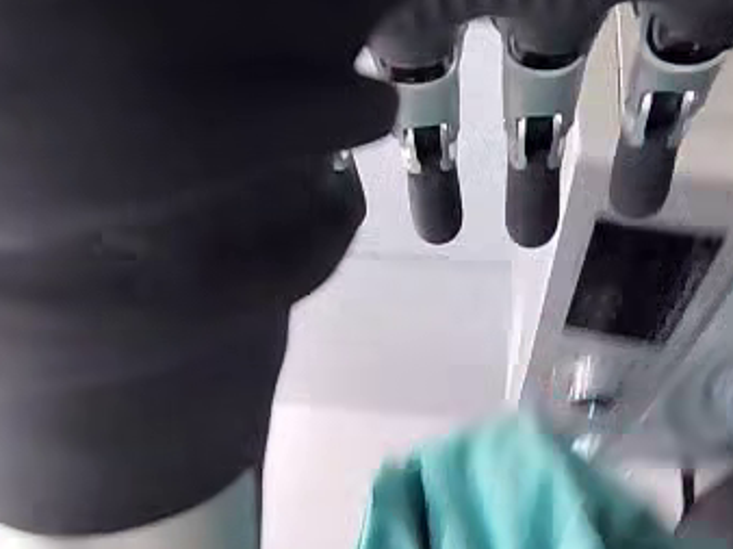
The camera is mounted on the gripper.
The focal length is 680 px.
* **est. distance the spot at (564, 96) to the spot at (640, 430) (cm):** 63.5
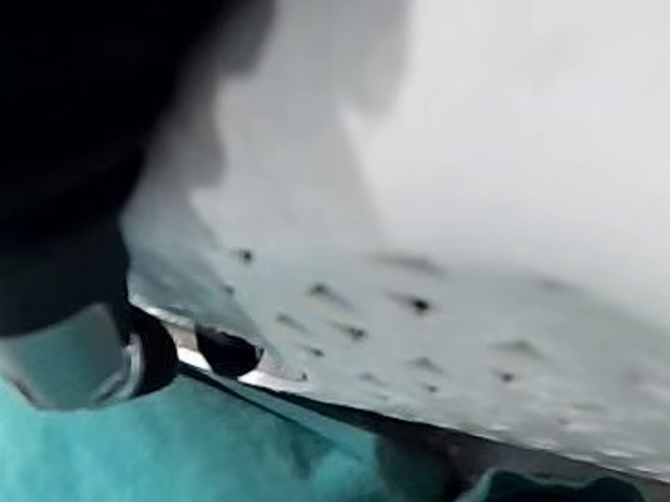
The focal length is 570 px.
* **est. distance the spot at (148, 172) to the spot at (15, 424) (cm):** 11.6
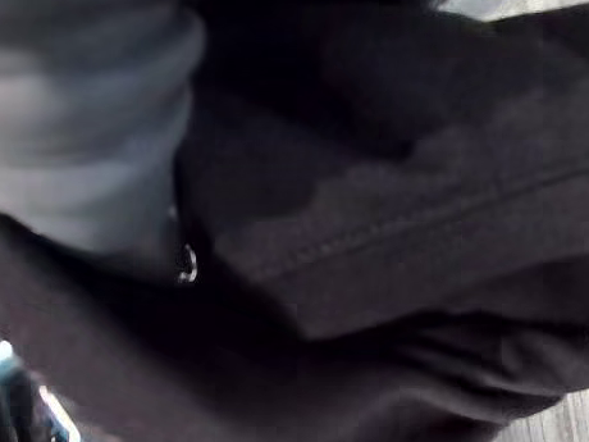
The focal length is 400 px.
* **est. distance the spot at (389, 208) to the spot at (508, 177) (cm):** 2.1
